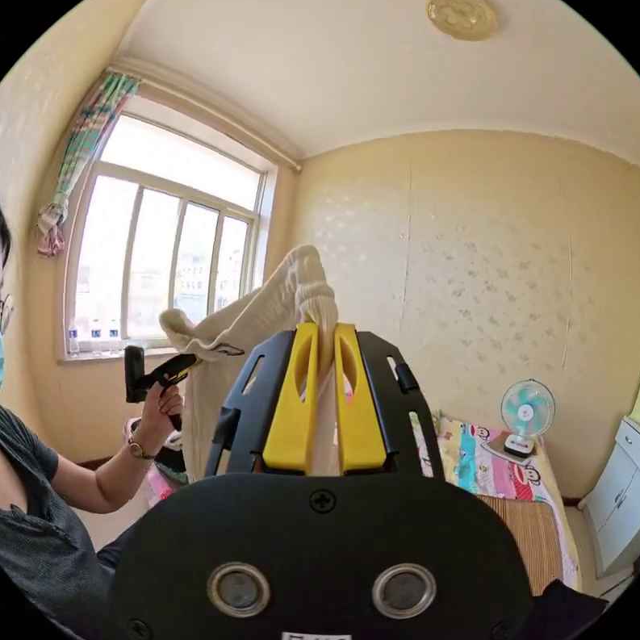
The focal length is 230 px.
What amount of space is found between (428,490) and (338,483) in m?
0.023

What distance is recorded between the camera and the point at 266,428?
0.066 m

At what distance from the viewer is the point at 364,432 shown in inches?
2.57

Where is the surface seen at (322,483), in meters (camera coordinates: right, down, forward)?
(0.001, 0.040, 0.046)

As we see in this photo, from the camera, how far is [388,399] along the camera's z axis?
7.5cm

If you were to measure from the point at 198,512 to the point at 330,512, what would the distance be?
3.2 centimetres

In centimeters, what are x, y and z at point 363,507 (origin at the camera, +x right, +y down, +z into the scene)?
(1.0, 4.3, 4.1)

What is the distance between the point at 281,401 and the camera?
75 mm

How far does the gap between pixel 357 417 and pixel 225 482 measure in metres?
0.045

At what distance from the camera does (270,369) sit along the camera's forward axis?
8.8cm

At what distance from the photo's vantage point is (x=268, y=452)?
0.194 feet

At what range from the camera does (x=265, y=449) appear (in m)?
0.060

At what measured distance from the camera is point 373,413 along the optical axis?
0.232 feet

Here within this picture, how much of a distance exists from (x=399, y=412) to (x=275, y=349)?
0.187 ft

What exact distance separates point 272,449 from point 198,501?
27 mm

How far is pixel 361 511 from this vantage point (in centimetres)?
4.0

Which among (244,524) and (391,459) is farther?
(391,459)

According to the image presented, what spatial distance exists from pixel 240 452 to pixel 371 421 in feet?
0.140

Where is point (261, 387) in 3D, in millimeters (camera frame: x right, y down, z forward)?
(-22, 25, 79)
